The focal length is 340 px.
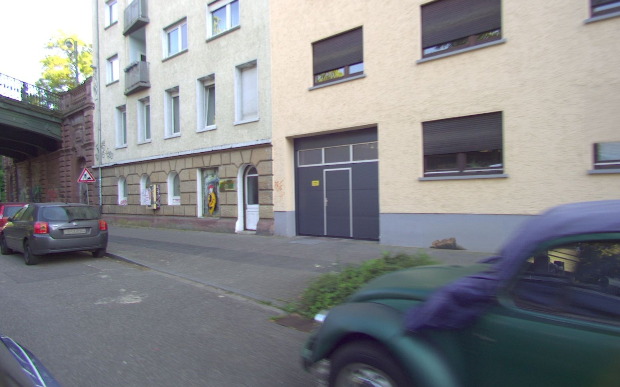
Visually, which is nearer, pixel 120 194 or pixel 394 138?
pixel 394 138

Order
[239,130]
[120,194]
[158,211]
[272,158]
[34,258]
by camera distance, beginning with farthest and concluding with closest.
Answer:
[120,194] > [158,211] > [239,130] > [272,158] > [34,258]

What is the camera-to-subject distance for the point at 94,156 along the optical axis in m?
18.6

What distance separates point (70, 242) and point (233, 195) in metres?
5.07

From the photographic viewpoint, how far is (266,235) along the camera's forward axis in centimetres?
1102

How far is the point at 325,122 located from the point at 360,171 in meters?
1.69

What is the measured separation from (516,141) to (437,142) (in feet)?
5.32

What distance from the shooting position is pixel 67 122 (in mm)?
20812

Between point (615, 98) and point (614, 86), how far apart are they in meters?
0.22

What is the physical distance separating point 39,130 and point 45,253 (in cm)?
1575

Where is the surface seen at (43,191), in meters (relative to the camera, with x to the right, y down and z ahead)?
(-18.56, -0.17, 23.75)

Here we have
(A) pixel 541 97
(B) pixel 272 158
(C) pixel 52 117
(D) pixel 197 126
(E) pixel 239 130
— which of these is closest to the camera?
(A) pixel 541 97

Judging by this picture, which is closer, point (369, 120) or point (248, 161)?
point (369, 120)

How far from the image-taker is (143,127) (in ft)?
53.0

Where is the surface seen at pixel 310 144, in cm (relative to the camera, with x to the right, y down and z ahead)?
(3, -147, 1067)

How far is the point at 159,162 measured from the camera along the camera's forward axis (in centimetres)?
1491

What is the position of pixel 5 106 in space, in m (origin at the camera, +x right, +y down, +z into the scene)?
(-15.56, -4.33, 17.40)

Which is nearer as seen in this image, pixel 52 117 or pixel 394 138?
pixel 394 138

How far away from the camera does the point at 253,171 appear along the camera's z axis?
12158 mm

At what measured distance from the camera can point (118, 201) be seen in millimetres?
17180

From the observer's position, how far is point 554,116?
6.75 meters

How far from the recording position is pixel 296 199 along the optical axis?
11.1 meters

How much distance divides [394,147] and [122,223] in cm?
1393
